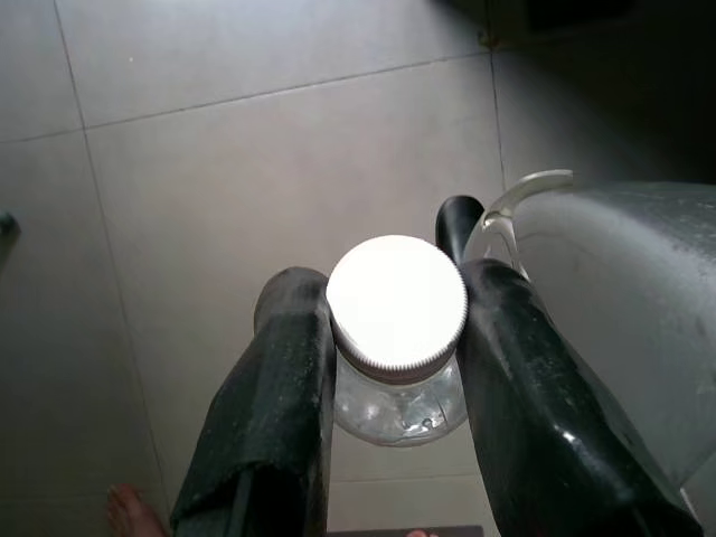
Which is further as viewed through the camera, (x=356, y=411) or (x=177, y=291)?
(x=177, y=291)

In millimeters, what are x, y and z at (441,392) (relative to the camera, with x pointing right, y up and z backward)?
(18, -28, -101)

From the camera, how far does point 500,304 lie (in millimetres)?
77

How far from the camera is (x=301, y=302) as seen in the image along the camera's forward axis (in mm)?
79

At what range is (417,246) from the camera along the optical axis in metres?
0.092

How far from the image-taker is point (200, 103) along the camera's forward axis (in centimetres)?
63.7

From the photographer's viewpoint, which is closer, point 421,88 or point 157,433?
point 421,88

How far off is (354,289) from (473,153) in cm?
55.5

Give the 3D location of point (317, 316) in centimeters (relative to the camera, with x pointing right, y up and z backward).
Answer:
(-0.7, -0.9, -7.6)

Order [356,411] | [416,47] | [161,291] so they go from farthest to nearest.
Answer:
1. [161,291]
2. [416,47]
3. [356,411]

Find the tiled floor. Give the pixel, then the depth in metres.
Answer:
[225, 168], 0.648 metres

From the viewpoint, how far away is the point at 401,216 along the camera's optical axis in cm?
62.4

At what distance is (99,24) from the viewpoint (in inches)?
25.00

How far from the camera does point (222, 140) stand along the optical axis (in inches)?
25.28

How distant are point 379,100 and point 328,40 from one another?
10.4 centimetres

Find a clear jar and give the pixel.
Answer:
(399, 336)

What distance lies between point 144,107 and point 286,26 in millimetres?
236

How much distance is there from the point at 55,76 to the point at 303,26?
1.235 ft

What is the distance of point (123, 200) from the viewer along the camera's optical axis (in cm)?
67.7
